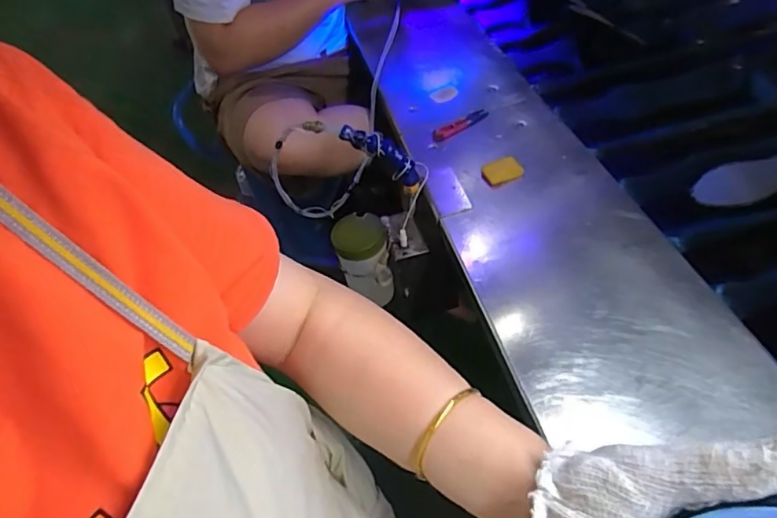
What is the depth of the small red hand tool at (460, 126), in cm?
80.7
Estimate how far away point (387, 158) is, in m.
0.679
